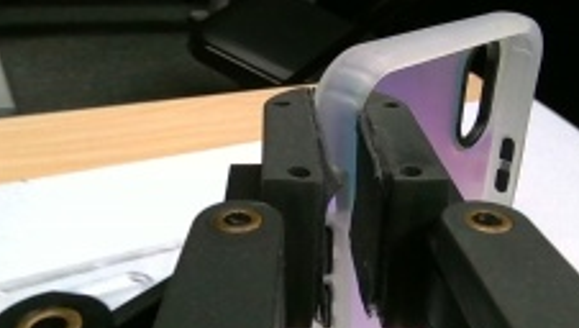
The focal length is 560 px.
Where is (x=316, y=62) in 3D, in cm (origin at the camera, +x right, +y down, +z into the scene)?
(4.6, -17.4, 94.9)

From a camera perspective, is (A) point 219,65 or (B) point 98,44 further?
(B) point 98,44

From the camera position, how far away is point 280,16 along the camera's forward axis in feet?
3.962

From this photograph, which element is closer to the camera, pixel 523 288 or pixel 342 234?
pixel 523 288

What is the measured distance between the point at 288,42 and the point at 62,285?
34.03 inches

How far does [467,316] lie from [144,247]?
317 mm

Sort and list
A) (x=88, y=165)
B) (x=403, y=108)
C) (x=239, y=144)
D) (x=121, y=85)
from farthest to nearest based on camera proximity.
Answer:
(x=121, y=85)
(x=239, y=144)
(x=88, y=165)
(x=403, y=108)

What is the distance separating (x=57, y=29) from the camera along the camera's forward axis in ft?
5.814

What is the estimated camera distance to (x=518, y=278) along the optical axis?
0.064 meters

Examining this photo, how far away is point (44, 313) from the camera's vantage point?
0.062m

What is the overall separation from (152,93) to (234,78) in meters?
0.666

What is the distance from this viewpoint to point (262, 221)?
76mm

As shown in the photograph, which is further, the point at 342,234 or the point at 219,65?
the point at 219,65

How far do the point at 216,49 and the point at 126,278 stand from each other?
0.779 m

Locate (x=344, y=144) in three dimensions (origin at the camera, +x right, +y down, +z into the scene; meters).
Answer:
(0.011, -0.004, 0.110)

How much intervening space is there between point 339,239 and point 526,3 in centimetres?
123.2

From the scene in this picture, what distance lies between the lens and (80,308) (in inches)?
2.48

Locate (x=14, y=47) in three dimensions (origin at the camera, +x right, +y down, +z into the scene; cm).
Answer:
(-81.6, -34.6, 163.8)

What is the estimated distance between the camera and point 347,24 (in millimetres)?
1265

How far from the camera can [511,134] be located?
17.8 cm

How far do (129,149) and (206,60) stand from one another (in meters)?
0.666

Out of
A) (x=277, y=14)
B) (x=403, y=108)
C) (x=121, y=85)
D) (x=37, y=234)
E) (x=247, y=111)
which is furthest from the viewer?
(x=121, y=85)

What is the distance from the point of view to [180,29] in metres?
1.981
